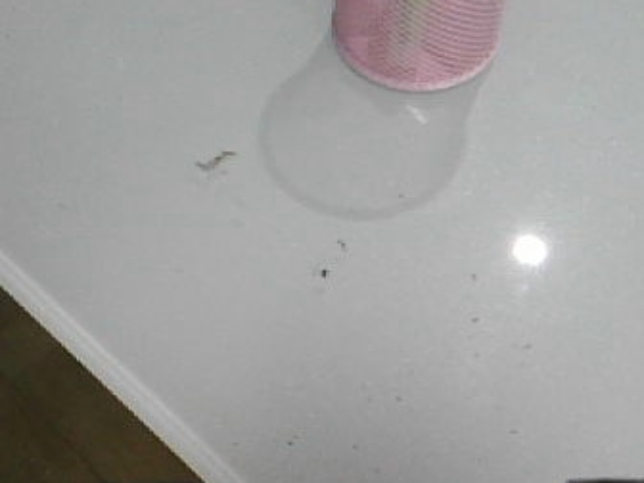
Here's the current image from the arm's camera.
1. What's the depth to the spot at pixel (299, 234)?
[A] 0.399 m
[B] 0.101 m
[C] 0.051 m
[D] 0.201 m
A
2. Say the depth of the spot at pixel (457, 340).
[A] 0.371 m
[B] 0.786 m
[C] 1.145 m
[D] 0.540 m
A
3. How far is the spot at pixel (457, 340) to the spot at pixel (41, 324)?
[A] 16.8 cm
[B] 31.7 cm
A
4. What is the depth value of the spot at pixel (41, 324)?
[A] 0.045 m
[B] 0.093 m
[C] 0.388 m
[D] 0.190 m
C
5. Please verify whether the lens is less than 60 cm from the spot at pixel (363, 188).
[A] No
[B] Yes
B
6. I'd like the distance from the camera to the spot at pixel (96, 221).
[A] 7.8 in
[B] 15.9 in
B
